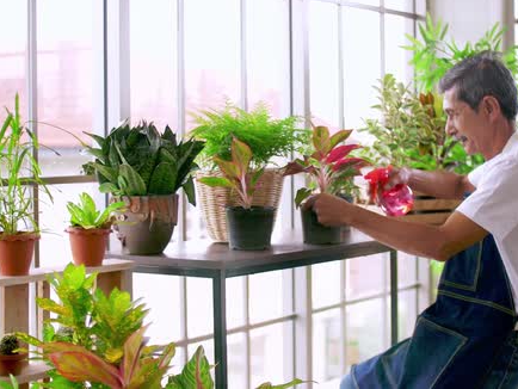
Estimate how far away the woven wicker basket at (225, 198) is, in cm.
294.3
